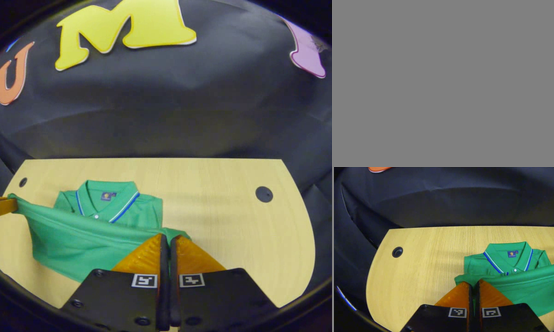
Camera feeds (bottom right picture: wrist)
The distance between the lens and the collar at (508,259) is 27.5 cm.
The depth at the table at (415,275) is 32.1 cm.
Pixel (468,229) appears at a camera distance of 39.6 cm.
The z-distance from the camera to pixel (528,240) is 29.3 cm.
Depth-wise, of pixel (482,199) and pixel (420,268), the nearer is pixel (482,199).
